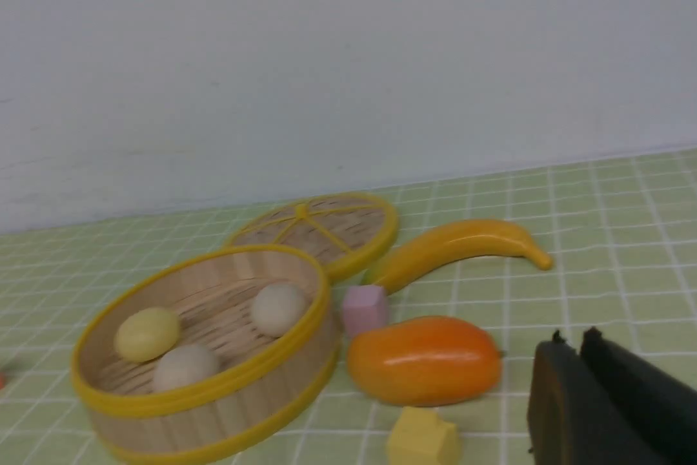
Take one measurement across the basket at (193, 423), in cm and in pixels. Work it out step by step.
Real size ≈ 20.9 cm
Edges: (89, 417), (330, 296)
Size in pixels = √((330 - 89)² + (417 - 296)²) = 270 px
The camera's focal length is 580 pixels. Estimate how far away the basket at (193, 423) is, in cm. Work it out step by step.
Depth = focal length · real size / size in pixels = 580 · 20.9 / 270 = 44.9 cm
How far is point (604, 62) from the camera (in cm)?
68.5
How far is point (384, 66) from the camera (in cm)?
74.7
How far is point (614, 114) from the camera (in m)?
0.713
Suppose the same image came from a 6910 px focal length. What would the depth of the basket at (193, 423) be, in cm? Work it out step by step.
Depth = focal length · real size / size in pixels = 6910 · 20.9 / 270 = 534.9 cm
